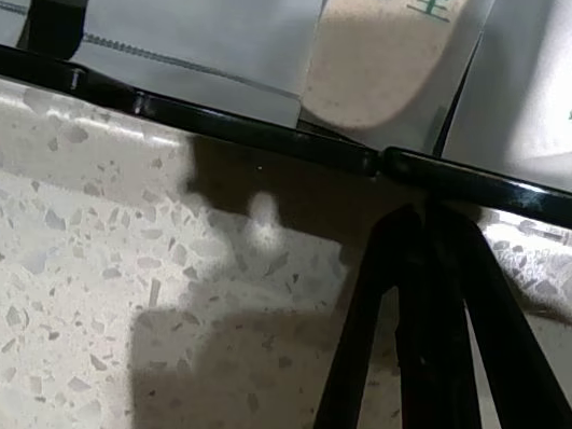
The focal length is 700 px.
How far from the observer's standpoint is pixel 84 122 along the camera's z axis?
0.161 metres

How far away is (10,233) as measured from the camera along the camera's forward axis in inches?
6.42

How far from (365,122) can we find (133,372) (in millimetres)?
75

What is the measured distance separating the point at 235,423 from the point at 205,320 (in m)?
0.024

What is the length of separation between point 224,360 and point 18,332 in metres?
0.047

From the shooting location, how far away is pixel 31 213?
16.2 centimetres

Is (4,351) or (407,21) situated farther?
(4,351)

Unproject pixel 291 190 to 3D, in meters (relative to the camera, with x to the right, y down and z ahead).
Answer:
(0.002, -0.005, 0.152)

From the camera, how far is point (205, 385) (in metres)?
0.154

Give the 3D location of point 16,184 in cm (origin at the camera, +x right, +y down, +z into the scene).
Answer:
(-5.9, -0.6, 16.3)

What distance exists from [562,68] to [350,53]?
1.64 inches

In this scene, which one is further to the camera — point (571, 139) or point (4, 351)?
point (4, 351)

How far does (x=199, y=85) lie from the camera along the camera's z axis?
147 millimetres

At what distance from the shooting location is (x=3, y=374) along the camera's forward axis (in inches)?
6.40

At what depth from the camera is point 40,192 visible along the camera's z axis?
0.532 feet

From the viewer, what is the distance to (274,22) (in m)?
0.145

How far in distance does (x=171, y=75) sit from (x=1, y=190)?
0.159 feet

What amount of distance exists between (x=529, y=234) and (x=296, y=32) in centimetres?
6.3

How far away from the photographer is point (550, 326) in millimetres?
142

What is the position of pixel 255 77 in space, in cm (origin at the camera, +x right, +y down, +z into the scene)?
(-0.6, -2.8, 14.5)
